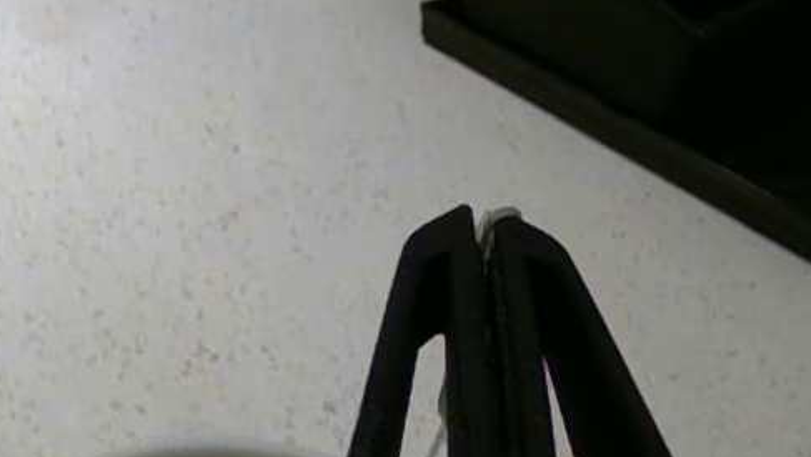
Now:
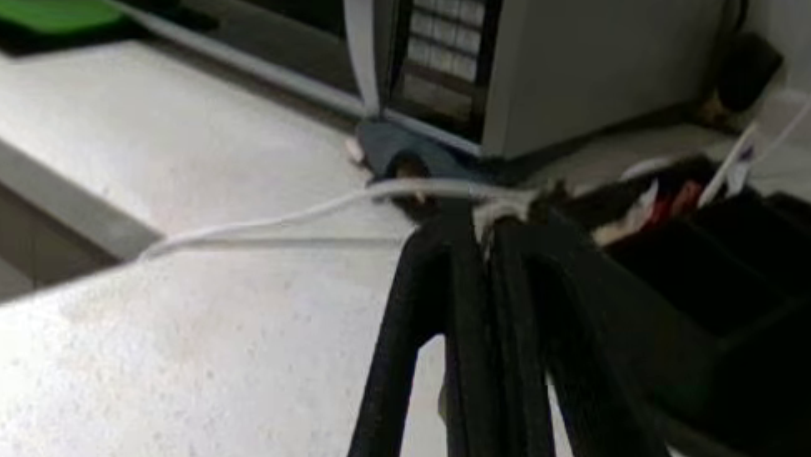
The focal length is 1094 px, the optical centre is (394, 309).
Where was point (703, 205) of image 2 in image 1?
out of view
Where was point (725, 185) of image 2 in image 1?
out of view
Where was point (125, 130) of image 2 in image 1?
out of view
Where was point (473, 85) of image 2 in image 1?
out of view
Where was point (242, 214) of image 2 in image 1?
out of view
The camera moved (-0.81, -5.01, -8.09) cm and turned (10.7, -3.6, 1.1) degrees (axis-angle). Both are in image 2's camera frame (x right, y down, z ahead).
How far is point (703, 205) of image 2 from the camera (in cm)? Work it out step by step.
Match in image 1: out of view, so can't triangulate
Estimated depth ≈ 62.7 cm
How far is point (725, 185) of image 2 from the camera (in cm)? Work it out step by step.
Match in image 1: out of view, so can't triangulate
Estimated depth ≈ 66.5 cm
